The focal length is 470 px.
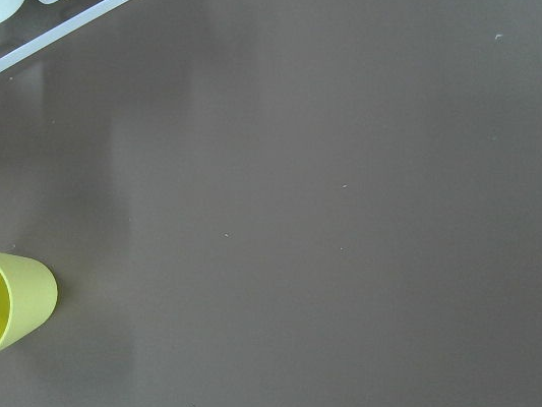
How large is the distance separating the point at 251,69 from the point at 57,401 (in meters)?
0.308

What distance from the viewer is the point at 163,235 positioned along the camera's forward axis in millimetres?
383

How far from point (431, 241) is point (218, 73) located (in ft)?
0.727

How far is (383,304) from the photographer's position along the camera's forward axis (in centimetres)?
37.4

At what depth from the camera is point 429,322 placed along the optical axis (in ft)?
1.222

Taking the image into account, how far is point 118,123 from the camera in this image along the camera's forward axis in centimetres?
39.1

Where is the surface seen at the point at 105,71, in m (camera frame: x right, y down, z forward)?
(-0.139, -0.110, 0.394)

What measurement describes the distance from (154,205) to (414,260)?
0.703ft

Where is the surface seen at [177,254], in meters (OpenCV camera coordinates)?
(-0.075, 0.041, 0.382)

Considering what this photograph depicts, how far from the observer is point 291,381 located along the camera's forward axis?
373mm

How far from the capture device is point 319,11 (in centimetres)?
39.2

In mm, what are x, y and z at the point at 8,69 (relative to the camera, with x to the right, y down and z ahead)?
(-222, -113, 397)

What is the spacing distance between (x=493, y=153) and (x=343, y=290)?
16.5 centimetres

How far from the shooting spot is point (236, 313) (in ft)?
1.237

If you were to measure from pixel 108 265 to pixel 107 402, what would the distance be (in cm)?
10.7

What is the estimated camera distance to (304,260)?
14.90 inches

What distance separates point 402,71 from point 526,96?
0.337 ft

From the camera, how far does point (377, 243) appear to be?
14.87 inches
